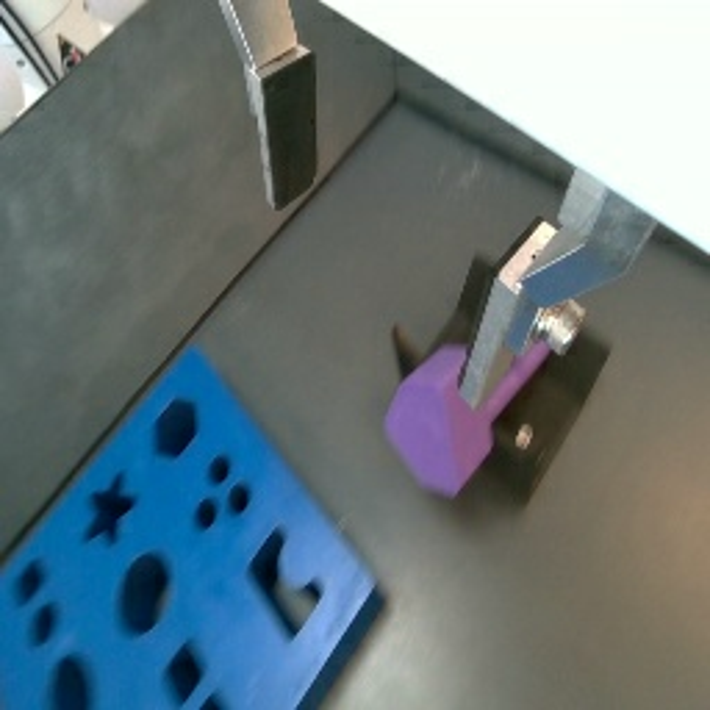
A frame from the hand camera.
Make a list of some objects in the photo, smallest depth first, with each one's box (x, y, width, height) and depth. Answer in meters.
- purple hexagonal block: [386, 344, 163, 152], 0.243 m
- blue shape sorting board: [0, 349, 380, 361], 0.313 m
- black metal bracket: [391, 258, 219, 244], 0.332 m

